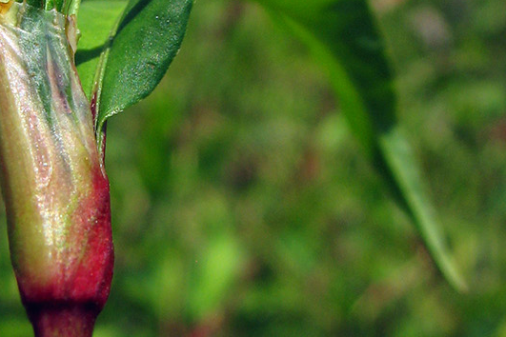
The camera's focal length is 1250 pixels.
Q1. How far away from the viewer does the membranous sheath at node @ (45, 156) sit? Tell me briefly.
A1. Estimated at 6.6 centimeters.

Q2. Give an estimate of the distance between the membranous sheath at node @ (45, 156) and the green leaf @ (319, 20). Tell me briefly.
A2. About 3.1 centimeters, straight-line.

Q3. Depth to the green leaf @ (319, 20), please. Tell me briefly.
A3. Its depth is about 8.9 centimeters.

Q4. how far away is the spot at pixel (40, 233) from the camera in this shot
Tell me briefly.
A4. Around 6.5 centimeters.

